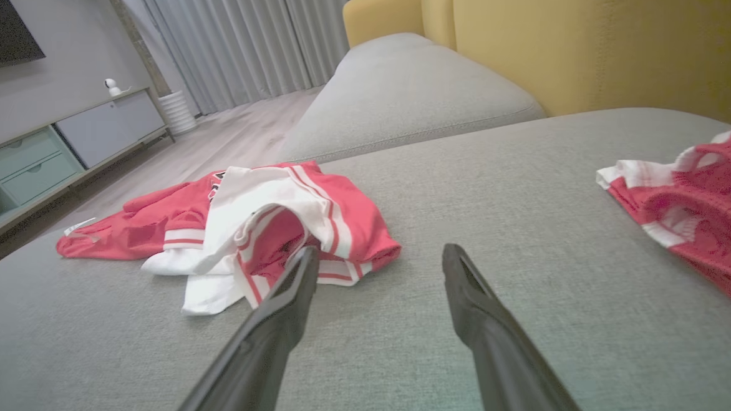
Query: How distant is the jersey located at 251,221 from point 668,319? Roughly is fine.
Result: About 24 centimeters.
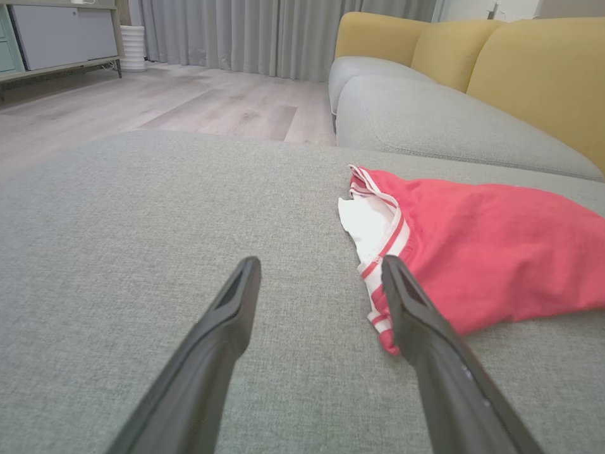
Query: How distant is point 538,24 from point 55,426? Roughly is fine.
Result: About 157 centimeters.
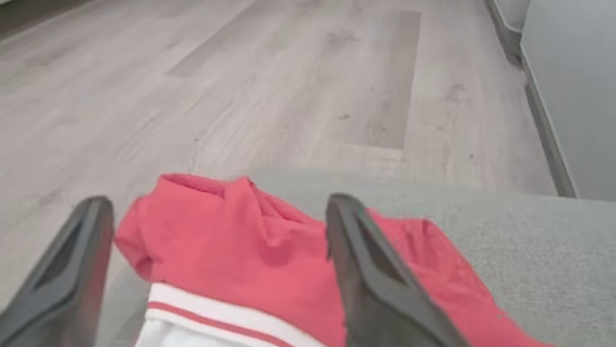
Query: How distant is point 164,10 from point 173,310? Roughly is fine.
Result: About 227 centimeters.
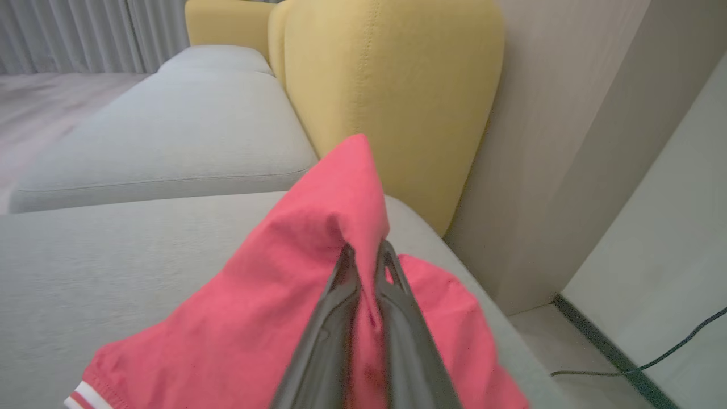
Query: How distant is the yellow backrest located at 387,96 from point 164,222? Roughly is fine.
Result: About 38 centimeters.
